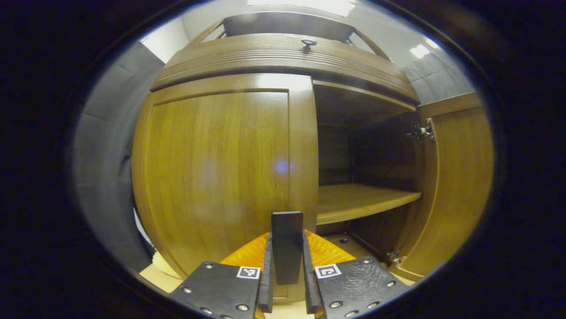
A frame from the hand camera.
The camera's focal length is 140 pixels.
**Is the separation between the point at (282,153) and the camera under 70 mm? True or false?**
false

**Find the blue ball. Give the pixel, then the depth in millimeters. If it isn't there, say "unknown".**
unknown

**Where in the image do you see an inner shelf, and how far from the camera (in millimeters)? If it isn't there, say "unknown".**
(362,201), 241 mm

